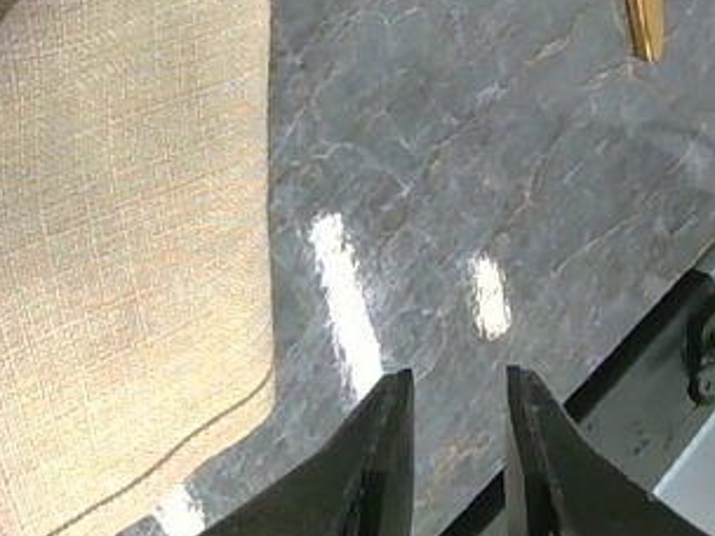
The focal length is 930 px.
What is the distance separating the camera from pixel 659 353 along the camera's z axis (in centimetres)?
45.2

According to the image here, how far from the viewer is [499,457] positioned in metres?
0.373

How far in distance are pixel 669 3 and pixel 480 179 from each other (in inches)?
4.67

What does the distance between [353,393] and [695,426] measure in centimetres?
31.5

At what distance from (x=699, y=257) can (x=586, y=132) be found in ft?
0.537

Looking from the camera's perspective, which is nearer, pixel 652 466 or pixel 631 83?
pixel 631 83

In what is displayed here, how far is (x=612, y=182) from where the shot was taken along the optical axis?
0.361 m

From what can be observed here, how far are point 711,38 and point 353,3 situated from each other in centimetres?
21.3

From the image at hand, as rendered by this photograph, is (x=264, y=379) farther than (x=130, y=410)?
Yes

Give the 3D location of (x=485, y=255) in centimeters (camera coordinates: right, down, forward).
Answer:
(4.4, -0.4, 31.4)

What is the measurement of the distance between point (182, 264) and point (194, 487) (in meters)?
0.087

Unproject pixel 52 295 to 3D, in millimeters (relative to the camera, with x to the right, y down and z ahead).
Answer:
(-54, 5, 174)

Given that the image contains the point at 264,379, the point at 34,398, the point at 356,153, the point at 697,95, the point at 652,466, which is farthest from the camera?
the point at 652,466

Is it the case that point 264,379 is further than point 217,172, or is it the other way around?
point 264,379

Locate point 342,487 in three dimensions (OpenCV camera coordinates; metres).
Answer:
(-0.001, 0.022, 0.095)

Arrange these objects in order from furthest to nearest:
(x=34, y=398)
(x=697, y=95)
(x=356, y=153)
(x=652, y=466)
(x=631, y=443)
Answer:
(x=652, y=466) > (x=631, y=443) > (x=697, y=95) > (x=356, y=153) > (x=34, y=398)

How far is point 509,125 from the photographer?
29.9 centimetres

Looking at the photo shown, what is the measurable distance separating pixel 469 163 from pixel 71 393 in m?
0.151

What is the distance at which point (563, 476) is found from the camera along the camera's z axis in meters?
0.097

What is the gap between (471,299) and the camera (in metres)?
0.318

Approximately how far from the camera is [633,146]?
0.364m

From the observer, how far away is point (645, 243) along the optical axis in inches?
15.83

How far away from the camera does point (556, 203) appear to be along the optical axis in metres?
0.336
